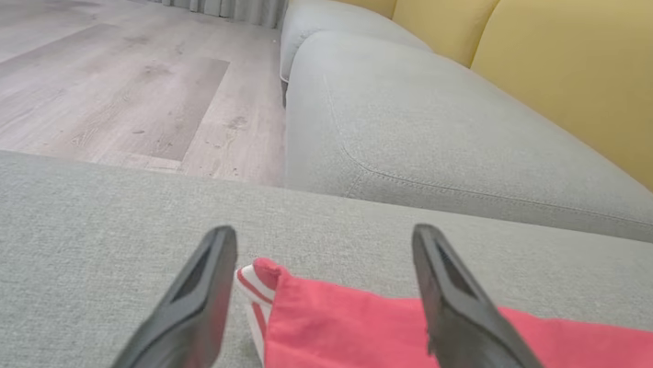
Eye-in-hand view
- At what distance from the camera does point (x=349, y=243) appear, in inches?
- roughly 12.1 in
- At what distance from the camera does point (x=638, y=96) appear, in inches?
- roughly 33.8 in
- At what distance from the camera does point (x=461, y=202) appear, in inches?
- roughly 22.5 in
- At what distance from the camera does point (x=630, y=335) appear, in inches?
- roughly 9.9 in
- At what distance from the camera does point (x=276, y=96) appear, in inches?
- roughly 74.8 in
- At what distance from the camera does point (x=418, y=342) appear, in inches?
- roughly 7.5 in
